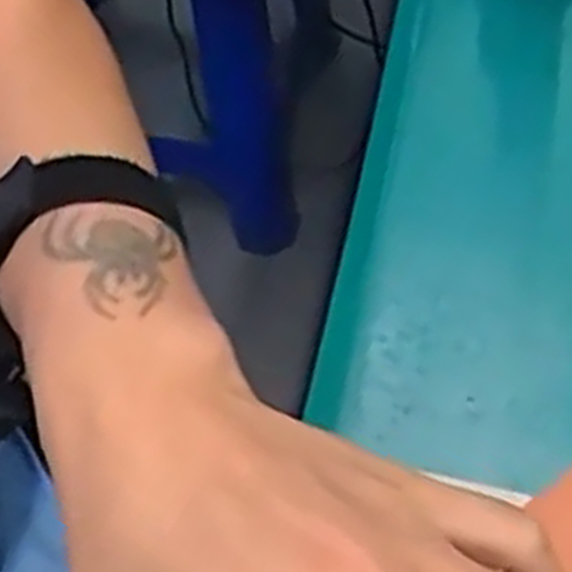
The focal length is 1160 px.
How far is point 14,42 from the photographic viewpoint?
0.402 m

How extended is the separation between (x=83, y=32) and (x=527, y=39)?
176mm

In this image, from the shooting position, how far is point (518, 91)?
0.453m

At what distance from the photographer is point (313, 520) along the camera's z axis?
284 millimetres

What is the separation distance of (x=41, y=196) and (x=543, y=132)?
0.194 m

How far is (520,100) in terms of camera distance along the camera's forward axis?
17.72 inches

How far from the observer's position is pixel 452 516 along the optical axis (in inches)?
11.75

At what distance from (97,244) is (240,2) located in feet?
2.583

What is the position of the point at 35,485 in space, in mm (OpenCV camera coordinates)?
(-111, 89, 535)

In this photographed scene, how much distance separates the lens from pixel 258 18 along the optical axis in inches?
44.30

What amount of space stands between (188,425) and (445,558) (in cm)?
7.3

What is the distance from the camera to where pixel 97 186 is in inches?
14.19

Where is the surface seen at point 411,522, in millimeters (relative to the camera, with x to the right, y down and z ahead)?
(31, 58, 290)

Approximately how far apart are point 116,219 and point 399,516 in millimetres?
125

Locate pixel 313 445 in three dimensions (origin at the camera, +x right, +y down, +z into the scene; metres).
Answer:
(0.008, 0.042, 0.308)

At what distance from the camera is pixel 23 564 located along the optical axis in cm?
51.5

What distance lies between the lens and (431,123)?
0.443 metres
